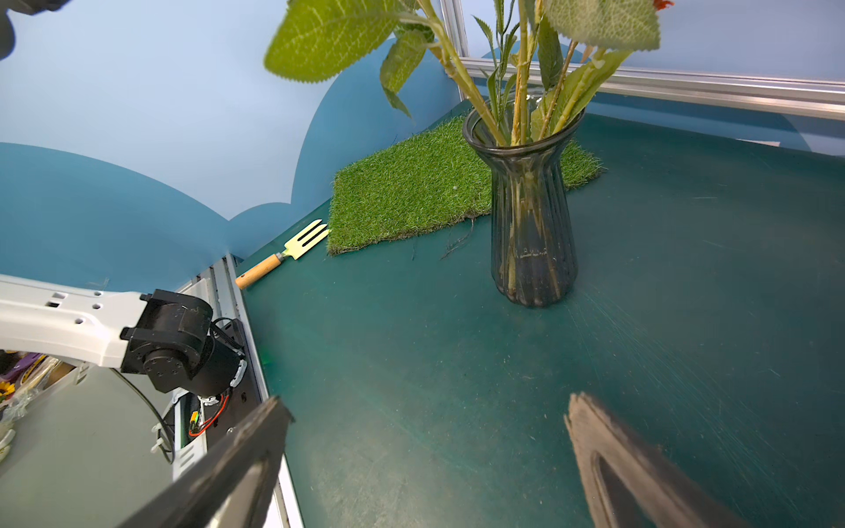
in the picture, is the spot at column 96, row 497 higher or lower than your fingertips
Lower

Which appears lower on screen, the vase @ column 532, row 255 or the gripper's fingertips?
The gripper's fingertips

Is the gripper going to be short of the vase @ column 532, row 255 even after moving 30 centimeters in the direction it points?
No

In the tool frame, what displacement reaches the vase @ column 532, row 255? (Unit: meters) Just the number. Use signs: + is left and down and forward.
-0.119, 0.058, 0.227

